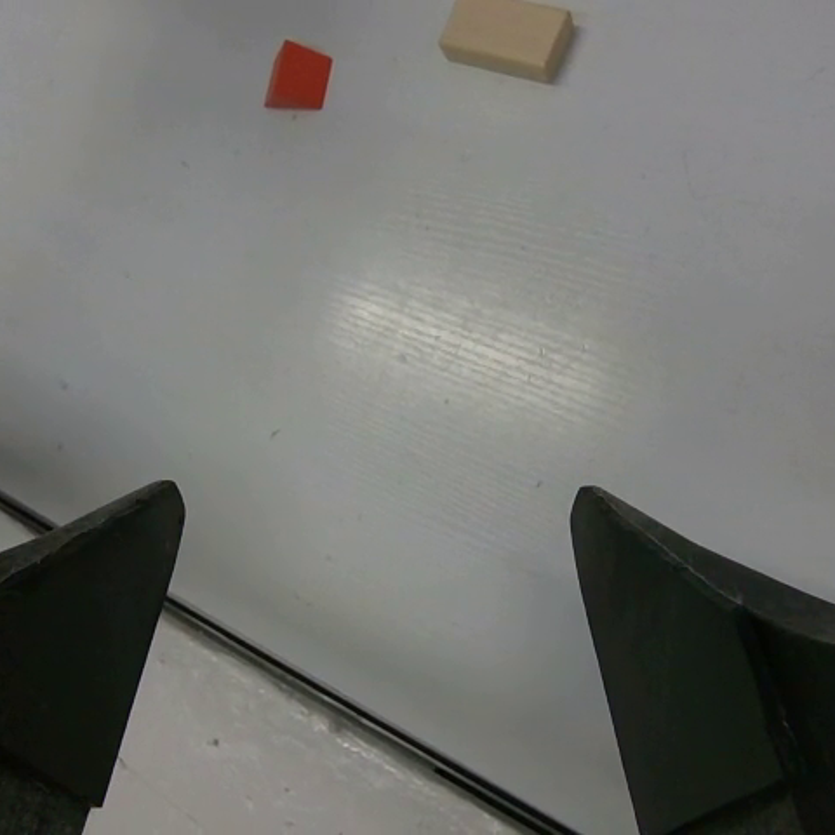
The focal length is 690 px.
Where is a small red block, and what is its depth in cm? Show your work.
Location: (301, 70)
Endpoints: (292, 108), (307, 48)
Span in pixels = √((307 − 292)² + (108 − 48)²) = 62 px
Physical span ≈ 3.3 cm
Depth = focal length × physical span / span in pixels = 690 × 3.3 / 62 = 36.7 cm
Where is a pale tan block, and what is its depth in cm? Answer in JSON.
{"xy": [501, 35], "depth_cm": 32.2}
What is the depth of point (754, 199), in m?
0.286
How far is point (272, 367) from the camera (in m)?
0.373
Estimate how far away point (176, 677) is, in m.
0.377
